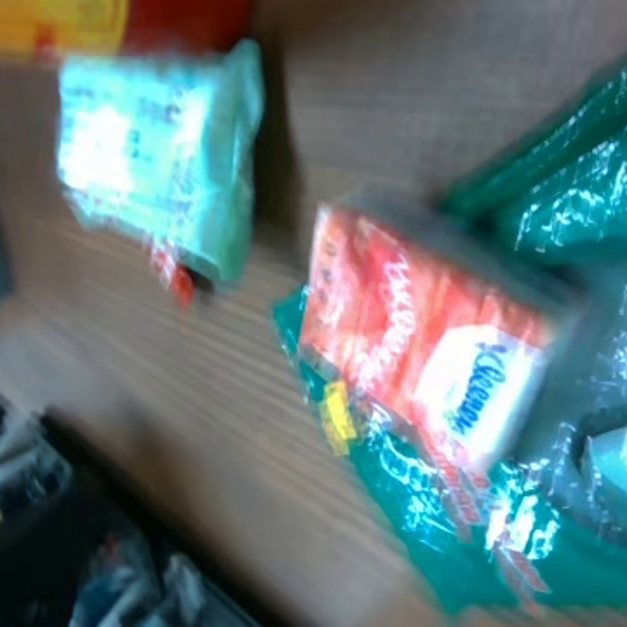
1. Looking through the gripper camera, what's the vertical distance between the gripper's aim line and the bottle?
A correction of 3.1 inches up.
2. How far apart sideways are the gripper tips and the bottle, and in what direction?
Roughly 3.7 inches left for the bottle.
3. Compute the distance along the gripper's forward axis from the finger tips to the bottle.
Roughly 4.1 inches.
